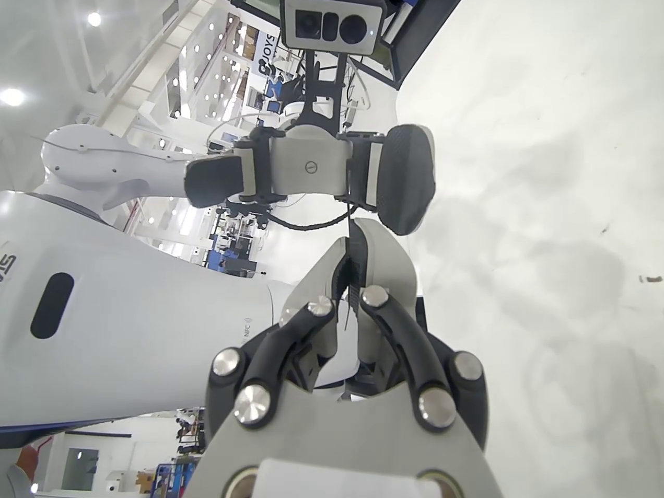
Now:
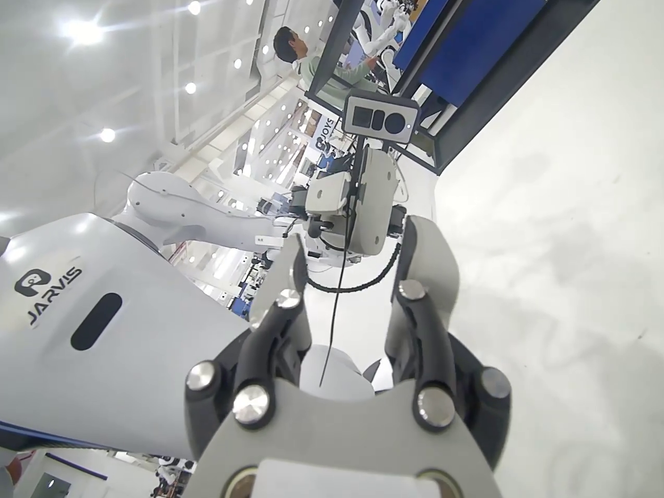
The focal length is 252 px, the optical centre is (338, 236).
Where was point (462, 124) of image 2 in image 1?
[418, 26]
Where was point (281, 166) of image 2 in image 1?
[224, 101]
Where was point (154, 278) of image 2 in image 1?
[104, 248]
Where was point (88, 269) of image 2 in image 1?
[23, 254]
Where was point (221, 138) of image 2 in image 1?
[145, 76]
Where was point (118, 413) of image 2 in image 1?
[110, 388]
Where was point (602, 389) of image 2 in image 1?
[571, 279]
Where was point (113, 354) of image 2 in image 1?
[83, 335]
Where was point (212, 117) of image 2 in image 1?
[129, 51]
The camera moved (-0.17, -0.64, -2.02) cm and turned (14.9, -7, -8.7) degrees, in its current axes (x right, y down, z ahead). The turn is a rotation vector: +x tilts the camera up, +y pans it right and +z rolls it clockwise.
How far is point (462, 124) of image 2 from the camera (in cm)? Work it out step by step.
Same point in image 1: (418, 26)
Lens distortion: too large to triangulate
Depth by eye ≈ 116.8 cm
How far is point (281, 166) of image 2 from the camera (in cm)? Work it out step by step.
Same point in image 1: (224, 101)
Lens distortion: small
Corrected for the turn = (224, 101) rotated by (-14.9, 7, 8.7) degrees = (282, 169)
Disparity in y = 169 - 166 = 3 px, too small to triangulate
Depth by eye ≈ 602.3 cm
